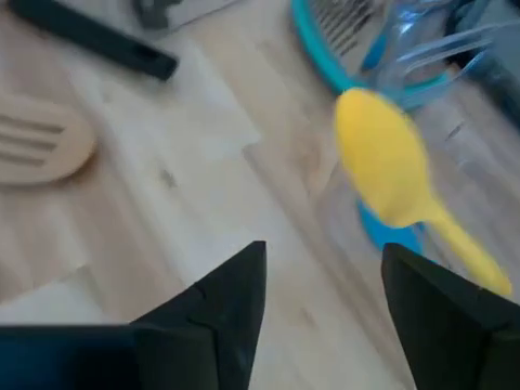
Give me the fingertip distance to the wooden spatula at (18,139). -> 20.4 cm
